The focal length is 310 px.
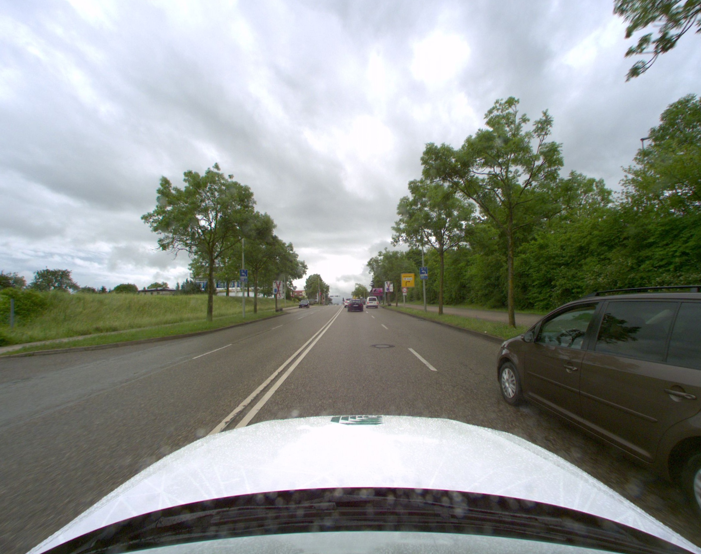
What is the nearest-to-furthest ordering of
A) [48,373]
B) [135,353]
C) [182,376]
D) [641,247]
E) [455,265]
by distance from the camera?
[182,376]
[48,373]
[135,353]
[641,247]
[455,265]

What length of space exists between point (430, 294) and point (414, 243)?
31.6 metres

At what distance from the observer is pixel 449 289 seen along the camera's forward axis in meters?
40.6

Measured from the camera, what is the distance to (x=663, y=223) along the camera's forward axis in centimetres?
1329

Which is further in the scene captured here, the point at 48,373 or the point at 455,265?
the point at 455,265

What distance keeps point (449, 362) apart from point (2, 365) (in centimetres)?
1187

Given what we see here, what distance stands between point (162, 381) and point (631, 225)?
766 inches

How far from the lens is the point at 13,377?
744 centimetres

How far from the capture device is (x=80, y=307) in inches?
819

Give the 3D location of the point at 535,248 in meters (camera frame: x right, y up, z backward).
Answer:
(13.49, 2.03, -22.98)

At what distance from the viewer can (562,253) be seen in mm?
19885

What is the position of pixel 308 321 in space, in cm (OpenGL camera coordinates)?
(-293, -310, -2171)

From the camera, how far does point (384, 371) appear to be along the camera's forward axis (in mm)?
6384

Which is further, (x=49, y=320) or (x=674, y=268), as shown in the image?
(x=49, y=320)

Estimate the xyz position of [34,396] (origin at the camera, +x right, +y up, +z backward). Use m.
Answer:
(-5.79, -2.16, -5.65)

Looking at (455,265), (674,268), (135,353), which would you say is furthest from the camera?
(455,265)

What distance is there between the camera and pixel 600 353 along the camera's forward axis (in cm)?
286

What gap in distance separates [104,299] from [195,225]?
12.4 metres

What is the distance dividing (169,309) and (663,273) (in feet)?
109

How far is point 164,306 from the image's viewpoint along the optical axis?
28.6 metres

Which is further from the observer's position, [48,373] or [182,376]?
[48,373]

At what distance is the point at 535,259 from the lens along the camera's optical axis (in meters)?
22.4

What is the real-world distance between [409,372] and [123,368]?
7.20 meters
